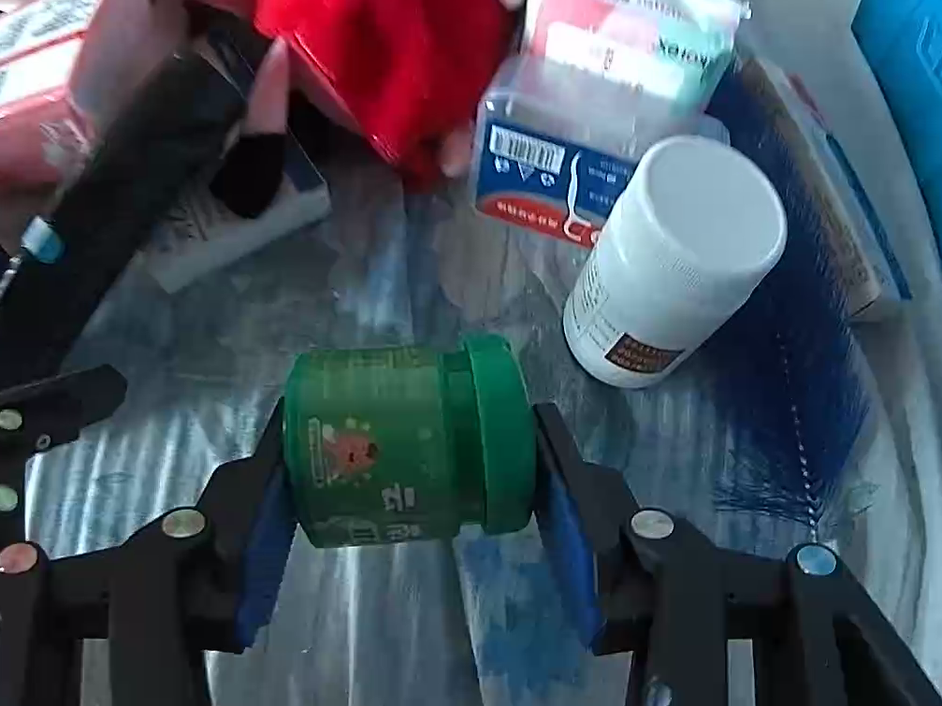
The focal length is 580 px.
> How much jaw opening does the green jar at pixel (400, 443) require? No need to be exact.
42 millimetres.
